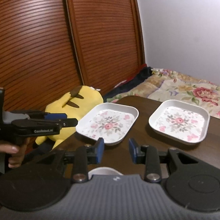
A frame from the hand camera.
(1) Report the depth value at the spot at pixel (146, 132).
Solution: 29.7 cm
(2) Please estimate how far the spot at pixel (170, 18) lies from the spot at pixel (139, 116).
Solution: 182.5 cm
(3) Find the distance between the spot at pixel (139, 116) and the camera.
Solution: 35.4 cm
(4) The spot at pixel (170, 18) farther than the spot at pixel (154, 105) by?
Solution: 91.1 cm
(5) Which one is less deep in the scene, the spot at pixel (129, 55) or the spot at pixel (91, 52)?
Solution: The spot at pixel (91, 52)
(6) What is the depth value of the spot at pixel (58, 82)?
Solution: 73.8 cm
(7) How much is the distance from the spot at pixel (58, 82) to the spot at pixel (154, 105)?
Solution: 60.9 cm
